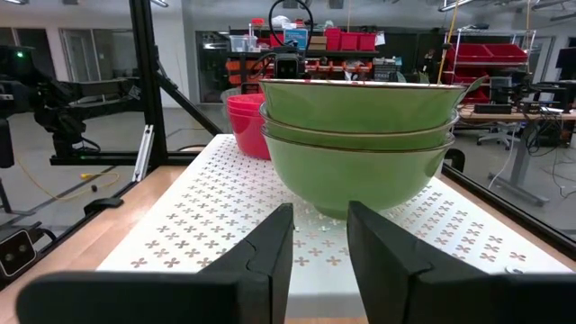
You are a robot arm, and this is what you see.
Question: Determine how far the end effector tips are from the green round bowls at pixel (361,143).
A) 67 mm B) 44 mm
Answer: A

